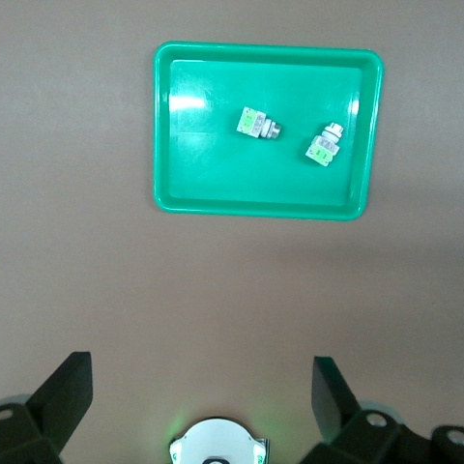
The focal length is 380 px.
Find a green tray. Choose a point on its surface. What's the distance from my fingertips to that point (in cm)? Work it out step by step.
Where the fingertips would meet: pixel (202, 377), depth ≈ 16.4 cm
Green tray: pixel (214, 169), depth ≈ 60.7 cm
Ahead = object depth - fingertip depth = 60.7 - 16.4 = 44.3 cm
Right of the fingertips ≈ -1.0 cm
Down from the fingertips ≈ -17.0 cm
Distance = √(ahead² + right² + down²) = √(44.3² + (-1.0)² + (-17.0)²) = 47.5 cm
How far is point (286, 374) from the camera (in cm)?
70.2
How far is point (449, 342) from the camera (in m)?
0.681
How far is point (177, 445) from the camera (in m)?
0.723
